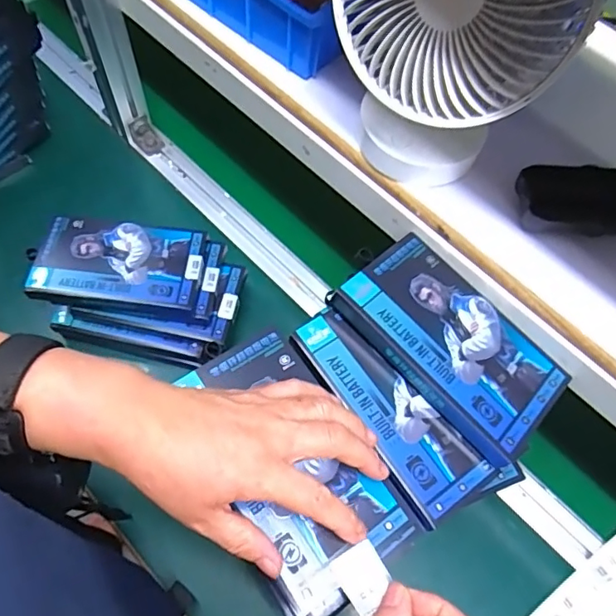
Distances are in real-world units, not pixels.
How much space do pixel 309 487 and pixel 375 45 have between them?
0.890ft

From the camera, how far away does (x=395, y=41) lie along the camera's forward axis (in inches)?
12.76

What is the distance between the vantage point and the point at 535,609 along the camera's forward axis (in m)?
0.50

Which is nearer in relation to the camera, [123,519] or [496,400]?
[496,400]

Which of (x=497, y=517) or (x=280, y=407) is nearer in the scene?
(x=280, y=407)

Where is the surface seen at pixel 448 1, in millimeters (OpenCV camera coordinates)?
(77, -168, 291)

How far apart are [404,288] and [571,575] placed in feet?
1.14

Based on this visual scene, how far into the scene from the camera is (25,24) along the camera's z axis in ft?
1.91

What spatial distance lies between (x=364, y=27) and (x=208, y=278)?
29.2 cm

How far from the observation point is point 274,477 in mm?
287

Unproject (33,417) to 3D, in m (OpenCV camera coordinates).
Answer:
(-0.147, 0.059, 0.278)

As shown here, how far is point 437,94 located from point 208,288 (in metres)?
0.30

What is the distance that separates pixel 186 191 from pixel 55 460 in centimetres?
44.3

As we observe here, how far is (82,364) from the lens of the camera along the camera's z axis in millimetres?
296

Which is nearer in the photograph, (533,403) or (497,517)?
(533,403)

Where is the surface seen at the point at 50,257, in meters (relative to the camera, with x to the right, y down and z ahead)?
(-0.260, -0.051, 0.526)

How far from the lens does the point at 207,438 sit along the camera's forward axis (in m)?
0.29

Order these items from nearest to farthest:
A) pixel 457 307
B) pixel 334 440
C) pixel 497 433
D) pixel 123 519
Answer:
pixel 334 440
pixel 497 433
pixel 457 307
pixel 123 519

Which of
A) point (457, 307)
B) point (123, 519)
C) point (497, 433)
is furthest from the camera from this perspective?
point (123, 519)

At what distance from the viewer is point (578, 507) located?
541mm

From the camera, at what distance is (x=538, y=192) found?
394 mm

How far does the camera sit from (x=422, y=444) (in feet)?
1.21

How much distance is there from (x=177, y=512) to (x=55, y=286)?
0.32m
